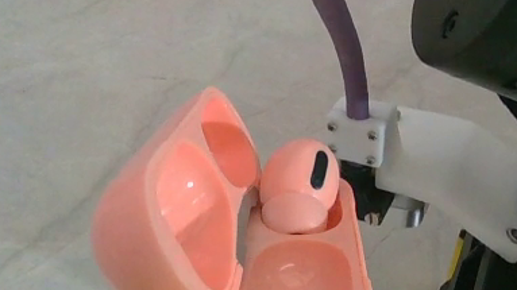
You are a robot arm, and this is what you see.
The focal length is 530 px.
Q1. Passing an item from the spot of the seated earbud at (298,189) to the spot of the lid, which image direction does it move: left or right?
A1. Left

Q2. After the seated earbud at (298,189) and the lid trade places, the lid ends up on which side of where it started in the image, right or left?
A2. Right

